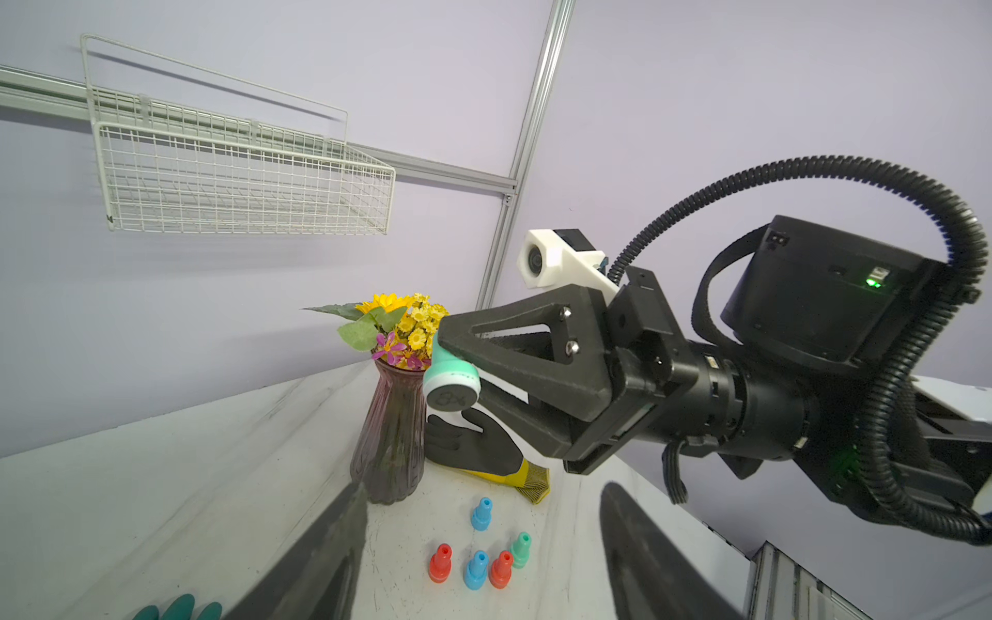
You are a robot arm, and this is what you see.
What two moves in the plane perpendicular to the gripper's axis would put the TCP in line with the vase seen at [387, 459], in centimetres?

13.1 cm left / 28.6 cm down

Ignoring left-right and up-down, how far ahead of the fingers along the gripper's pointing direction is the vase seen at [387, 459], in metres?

about 0.259 m

